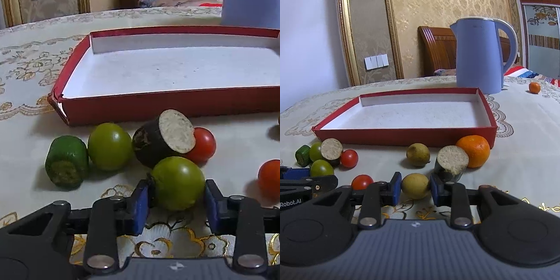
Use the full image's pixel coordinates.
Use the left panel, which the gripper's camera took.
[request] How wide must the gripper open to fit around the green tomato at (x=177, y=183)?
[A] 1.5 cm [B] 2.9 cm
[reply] B
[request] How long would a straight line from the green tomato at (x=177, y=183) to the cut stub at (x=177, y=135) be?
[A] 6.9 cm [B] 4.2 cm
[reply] B
